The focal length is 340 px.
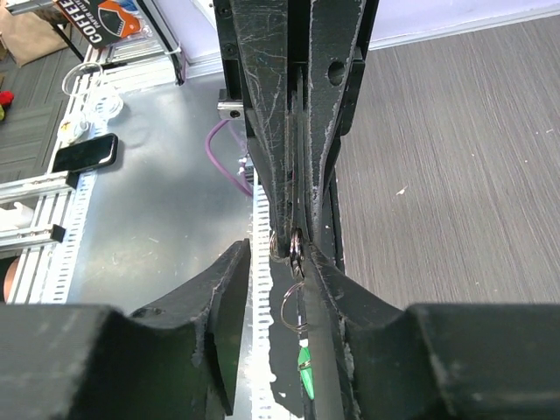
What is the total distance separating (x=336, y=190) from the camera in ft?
1.841

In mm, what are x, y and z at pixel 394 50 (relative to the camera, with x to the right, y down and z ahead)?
(219, -309, 660)

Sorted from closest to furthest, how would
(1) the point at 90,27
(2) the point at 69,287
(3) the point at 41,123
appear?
(2) the point at 69,287 → (1) the point at 90,27 → (3) the point at 41,123

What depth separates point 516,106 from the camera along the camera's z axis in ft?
1.810

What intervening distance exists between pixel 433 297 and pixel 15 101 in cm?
273.5

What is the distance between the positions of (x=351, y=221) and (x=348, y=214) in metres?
0.013

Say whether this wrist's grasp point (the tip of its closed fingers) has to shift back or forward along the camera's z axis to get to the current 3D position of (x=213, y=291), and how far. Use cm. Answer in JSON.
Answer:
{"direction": "back", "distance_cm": 6.1}

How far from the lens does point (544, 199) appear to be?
18.97 inches

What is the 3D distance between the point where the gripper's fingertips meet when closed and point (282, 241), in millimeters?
6

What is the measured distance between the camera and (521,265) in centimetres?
45.3

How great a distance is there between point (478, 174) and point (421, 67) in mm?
238

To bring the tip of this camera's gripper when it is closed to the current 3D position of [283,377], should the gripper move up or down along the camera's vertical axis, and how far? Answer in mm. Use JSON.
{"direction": "down", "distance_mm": 208}

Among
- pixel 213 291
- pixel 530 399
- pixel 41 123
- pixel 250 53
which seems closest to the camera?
pixel 530 399

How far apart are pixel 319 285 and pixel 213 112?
652 millimetres

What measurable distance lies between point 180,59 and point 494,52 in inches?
24.32

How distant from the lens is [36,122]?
206.1cm

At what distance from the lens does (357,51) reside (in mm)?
165

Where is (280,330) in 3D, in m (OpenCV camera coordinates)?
(-0.001, 0.171, 0.485)

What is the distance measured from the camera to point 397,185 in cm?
54.1

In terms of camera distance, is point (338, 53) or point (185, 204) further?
point (185, 204)

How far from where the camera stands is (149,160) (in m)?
0.675

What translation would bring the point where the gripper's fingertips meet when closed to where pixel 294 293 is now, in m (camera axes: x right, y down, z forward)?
(0.022, 0.105, 0.353)

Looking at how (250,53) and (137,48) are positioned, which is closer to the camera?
(250,53)

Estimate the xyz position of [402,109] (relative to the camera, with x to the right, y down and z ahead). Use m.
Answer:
(0.213, -0.175, 0.597)

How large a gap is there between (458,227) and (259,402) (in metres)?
0.368

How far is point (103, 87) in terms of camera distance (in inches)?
31.47

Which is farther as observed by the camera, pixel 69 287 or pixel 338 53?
pixel 69 287
